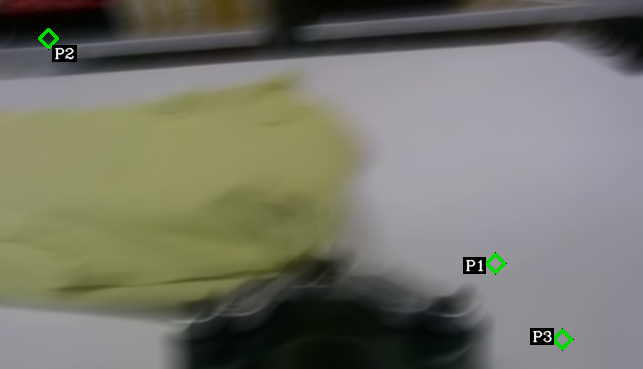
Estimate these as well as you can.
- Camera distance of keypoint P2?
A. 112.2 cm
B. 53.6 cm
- A
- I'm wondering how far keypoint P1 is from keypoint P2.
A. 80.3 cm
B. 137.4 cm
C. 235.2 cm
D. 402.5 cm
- B
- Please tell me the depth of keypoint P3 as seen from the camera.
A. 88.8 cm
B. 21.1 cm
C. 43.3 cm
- B
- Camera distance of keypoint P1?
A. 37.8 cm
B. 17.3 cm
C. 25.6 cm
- C
